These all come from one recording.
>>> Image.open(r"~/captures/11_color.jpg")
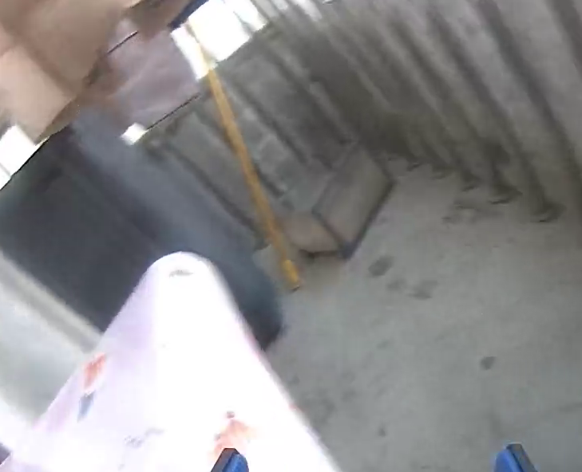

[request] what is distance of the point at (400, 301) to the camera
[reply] Around 1.021 m.
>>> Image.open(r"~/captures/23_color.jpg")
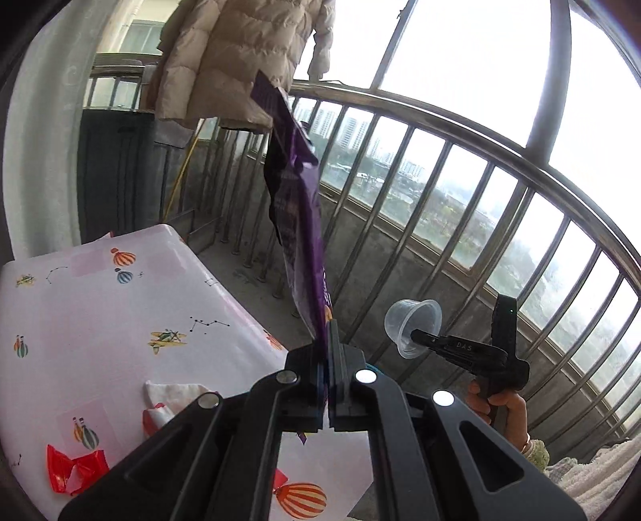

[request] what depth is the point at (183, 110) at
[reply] The camera is 0.579 m from the point at (183, 110).
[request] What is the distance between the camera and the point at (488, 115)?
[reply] Maybe 0.669 m.
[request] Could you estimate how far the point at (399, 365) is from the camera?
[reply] Estimated at 1.033 m.
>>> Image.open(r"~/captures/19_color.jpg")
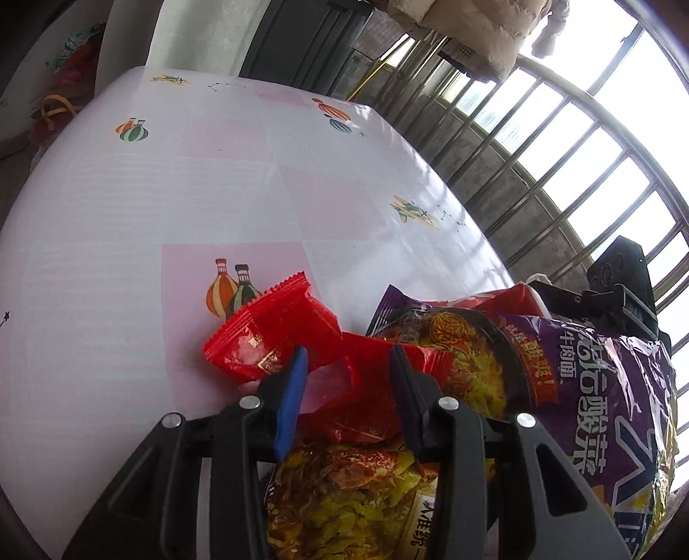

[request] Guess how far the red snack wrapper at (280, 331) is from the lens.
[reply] Roughly 0.114 m from the viewpoint.
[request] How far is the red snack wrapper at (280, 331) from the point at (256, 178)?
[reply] It's about 0.150 m.
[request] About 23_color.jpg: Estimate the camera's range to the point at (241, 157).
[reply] Roughly 1.330 m.
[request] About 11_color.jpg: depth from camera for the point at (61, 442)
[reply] About 0.581 m from the camera.
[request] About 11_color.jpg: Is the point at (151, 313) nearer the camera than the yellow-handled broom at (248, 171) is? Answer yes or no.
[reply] yes
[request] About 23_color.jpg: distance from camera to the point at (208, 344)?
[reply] Estimated at 0.369 m.
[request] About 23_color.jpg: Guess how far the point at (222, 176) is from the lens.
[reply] That's 1.457 m.
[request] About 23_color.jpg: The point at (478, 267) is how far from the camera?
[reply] It's roughly 0.748 m from the lens.
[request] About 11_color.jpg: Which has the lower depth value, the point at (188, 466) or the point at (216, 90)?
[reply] The point at (188, 466) is nearer.
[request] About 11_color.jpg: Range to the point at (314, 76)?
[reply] Looks like 1.597 m.
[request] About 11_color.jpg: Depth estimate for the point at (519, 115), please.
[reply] The camera is 0.858 m from the point at (519, 115).
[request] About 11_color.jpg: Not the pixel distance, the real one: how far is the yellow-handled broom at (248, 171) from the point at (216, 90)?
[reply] Looks like 0.270 m.
